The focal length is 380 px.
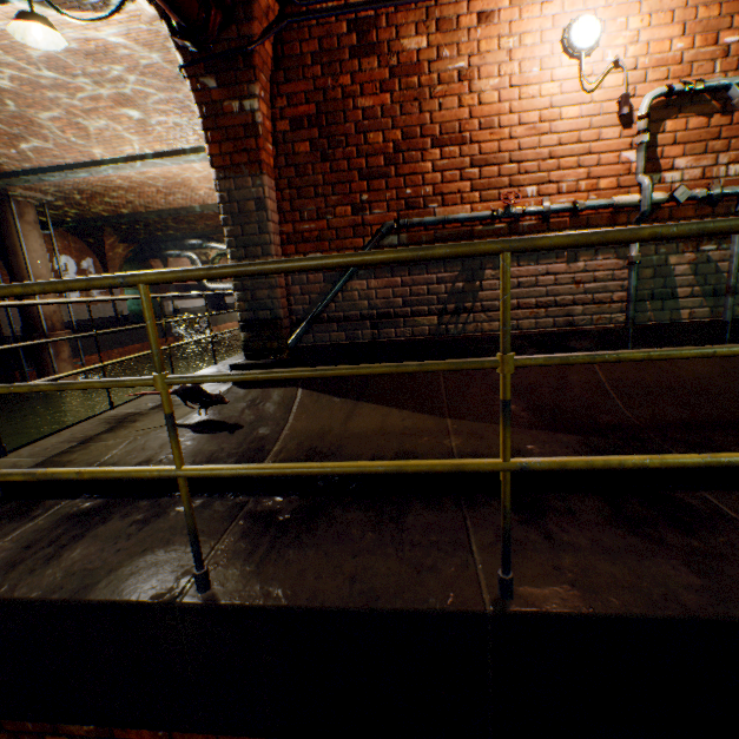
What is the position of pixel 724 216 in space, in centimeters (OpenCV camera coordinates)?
(285, -123, 304)

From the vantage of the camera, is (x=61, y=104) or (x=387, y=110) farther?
(x=61, y=104)

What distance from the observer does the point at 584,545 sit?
170cm

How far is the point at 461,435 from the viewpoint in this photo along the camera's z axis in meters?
2.63

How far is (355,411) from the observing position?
9.98 ft

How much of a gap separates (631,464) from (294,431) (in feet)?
7.14

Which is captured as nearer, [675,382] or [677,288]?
[675,382]

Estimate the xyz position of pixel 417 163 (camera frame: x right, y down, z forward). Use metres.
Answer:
(0.41, -1.74, 3.18)

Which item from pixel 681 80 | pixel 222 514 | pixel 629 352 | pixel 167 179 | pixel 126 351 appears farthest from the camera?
pixel 126 351

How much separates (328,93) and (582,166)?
2172 mm

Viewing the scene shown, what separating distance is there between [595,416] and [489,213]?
1789 mm

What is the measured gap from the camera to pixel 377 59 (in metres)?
3.04

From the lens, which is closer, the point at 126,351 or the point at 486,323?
the point at 486,323

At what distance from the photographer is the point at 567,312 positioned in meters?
3.32

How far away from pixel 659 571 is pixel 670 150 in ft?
10.3

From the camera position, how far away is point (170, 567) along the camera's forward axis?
176 cm

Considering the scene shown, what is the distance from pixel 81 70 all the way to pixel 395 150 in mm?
5964

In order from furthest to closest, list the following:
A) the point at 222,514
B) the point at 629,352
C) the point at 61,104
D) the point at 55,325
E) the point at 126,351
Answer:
1. the point at 126,351
2. the point at 55,325
3. the point at 61,104
4. the point at 222,514
5. the point at 629,352

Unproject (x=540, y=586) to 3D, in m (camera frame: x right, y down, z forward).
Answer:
(0.68, 0.86, 1.50)

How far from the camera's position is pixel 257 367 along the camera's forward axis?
11.3ft

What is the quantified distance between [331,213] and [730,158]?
3176mm

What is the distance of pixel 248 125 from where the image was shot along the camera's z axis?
304 cm

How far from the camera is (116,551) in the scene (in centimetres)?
191
